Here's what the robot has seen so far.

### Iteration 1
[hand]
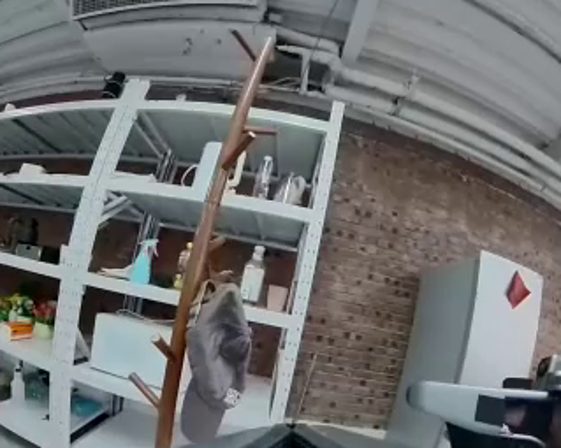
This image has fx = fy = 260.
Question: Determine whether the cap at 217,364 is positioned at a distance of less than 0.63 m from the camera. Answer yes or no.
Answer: Yes

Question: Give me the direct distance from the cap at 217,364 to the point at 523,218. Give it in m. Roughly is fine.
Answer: 2.7 m


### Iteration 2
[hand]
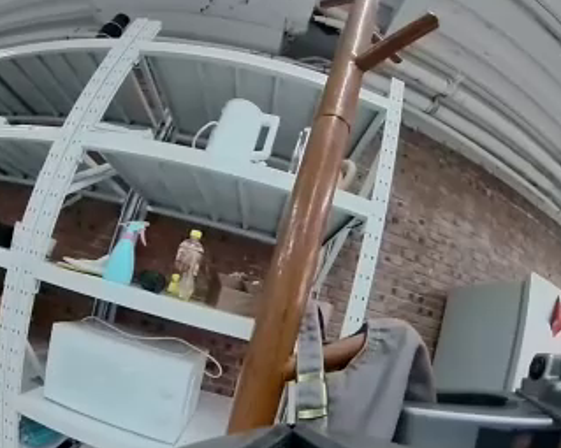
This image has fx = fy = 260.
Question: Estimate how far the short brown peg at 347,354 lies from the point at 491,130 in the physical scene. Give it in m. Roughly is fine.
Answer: 2.1 m

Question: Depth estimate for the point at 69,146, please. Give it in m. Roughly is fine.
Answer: 0.7 m


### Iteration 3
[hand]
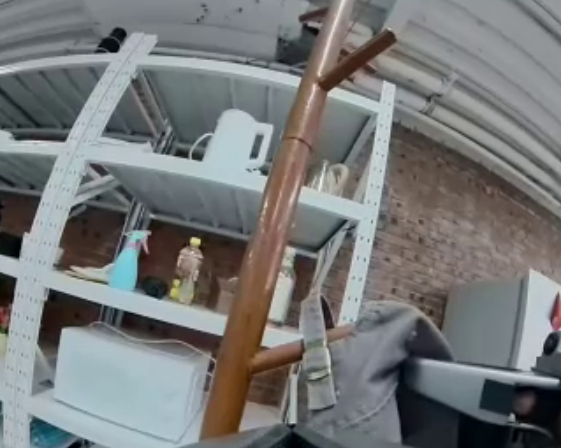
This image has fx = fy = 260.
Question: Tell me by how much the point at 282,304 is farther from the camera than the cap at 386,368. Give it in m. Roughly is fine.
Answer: 0.6 m

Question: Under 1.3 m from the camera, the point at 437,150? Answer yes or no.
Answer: No

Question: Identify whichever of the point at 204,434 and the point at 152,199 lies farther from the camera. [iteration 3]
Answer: The point at 152,199

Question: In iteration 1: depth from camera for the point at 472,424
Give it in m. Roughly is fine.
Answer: 0.1 m

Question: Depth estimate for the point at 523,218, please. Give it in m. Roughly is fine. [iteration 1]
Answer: 1.9 m

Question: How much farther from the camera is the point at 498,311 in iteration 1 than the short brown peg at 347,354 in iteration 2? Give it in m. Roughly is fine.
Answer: 0.9 m

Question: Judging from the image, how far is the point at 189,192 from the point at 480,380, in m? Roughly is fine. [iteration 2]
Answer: 1.5 m

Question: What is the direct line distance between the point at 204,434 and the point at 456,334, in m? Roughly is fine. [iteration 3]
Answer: 1.5 m

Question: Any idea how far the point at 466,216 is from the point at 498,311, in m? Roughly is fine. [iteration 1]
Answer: 1.0 m

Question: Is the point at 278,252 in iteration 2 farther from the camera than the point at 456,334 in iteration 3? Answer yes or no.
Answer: No

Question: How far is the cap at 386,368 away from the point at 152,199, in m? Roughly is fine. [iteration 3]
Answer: 1.2 m

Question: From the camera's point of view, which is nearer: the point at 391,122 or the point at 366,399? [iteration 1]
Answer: The point at 366,399

